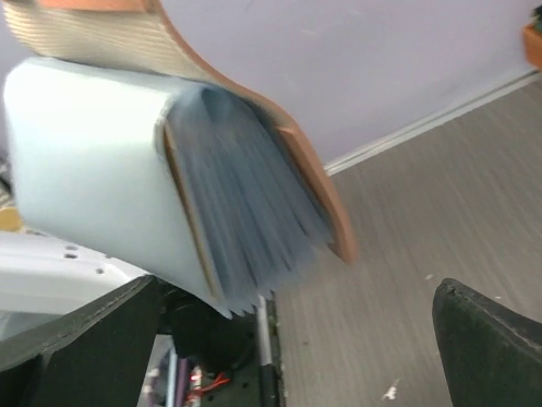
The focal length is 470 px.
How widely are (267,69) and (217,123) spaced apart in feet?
1.79

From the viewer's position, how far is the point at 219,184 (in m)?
0.12

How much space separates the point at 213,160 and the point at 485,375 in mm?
81

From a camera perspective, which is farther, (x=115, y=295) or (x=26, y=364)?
(x=115, y=295)

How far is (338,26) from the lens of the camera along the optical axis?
1.986 ft

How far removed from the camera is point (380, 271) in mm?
487

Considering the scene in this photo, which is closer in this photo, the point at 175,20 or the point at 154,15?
the point at 154,15

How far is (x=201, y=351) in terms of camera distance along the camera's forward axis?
43.7 cm

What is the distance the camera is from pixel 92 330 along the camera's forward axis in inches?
4.12

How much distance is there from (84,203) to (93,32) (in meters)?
0.05

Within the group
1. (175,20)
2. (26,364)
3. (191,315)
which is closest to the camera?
(26,364)

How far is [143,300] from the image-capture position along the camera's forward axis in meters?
0.14

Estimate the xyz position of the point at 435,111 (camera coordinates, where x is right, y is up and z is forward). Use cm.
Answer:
(24.4, 13.5, 68.9)

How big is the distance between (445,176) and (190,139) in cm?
47.6

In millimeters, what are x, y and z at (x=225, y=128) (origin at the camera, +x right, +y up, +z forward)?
(-11, 18, 117)

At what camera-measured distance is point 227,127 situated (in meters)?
0.12

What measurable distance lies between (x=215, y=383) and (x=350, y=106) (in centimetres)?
41.7

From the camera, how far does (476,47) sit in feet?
2.06

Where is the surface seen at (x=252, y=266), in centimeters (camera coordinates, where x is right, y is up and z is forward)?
(-0.5, -1.7, 12.7)

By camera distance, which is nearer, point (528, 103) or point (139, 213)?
point (139, 213)

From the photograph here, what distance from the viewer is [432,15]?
600 mm

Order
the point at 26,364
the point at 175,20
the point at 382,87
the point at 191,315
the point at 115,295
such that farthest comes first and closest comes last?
1. the point at 382,87
2. the point at 175,20
3. the point at 191,315
4. the point at 115,295
5. the point at 26,364

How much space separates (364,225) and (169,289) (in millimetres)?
246
